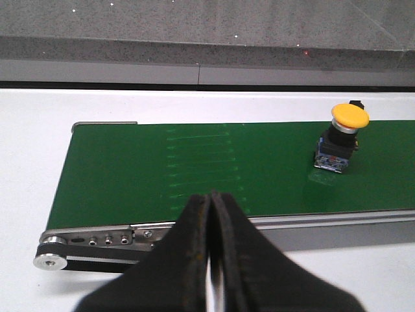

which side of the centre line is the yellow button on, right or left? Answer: Right
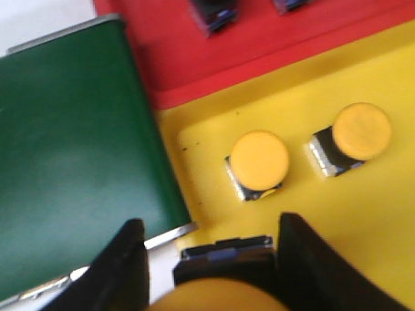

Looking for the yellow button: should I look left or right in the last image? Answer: Right
